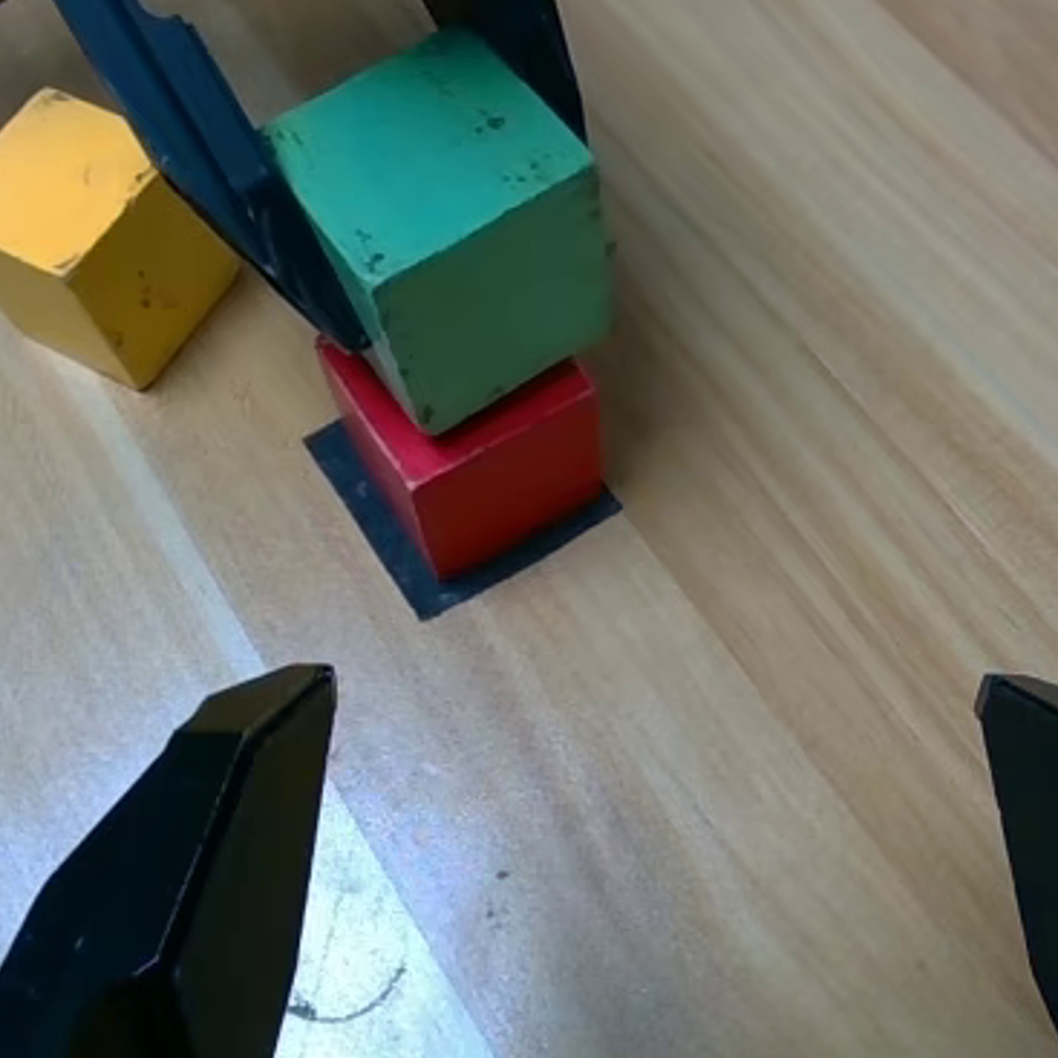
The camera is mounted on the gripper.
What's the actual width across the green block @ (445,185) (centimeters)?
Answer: Roughly 4.2 centimeters
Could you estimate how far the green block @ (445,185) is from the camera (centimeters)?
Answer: Roughly 17.3 centimeters
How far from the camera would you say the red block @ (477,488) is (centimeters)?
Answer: Roughly 21.7 centimeters
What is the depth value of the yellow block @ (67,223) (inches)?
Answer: Roughly 9.2 inches
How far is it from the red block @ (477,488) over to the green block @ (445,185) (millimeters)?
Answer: Roughly 59 millimeters
